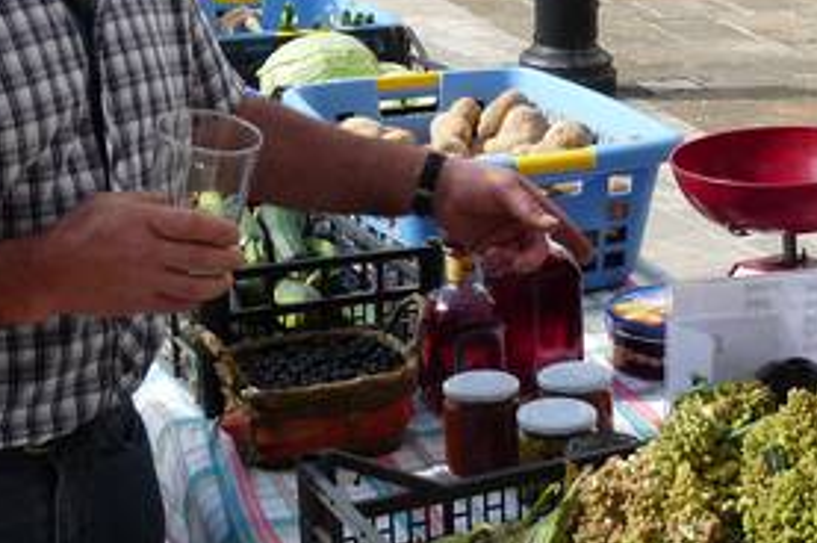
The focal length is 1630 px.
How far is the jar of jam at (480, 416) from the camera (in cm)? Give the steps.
Edges: (481, 368), (481, 475)
Real size ~ 15.0 cm
Size in pixels = 475 - 368 = 107 px
Depth = focal length * real size / size in pixels = 1630 * 15.0 / 107 = 228.5 cm
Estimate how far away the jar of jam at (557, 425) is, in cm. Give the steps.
Edges: (516, 427), (599, 427)
Real size ~ 11.4 cm
Size in pixels = 599 - 516 = 83 px
Depth = focal length * real size / size in pixels = 1630 * 11.4 / 83 = 223.9 cm
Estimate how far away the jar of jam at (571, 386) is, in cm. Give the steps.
Edges: (537, 372), (611, 408)
Real size ~ 12.3 cm
Size in pixels = sqrt((611 - 537)**2 + (408 - 372)**2) = 82 px
Depth = focal length * real size / size in pixels = 1630 * 12.3 / 82 = 244.5 cm
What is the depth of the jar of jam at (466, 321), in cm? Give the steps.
Edges: (455, 250), (438, 413)
Real size ~ 26.2 cm
Size in pixels = sqrt((455 - 438)**2 + (413 - 250)**2) = 164 px
Depth = focal length * real size / size in pixels = 1630 * 26.2 / 164 = 260.4 cm
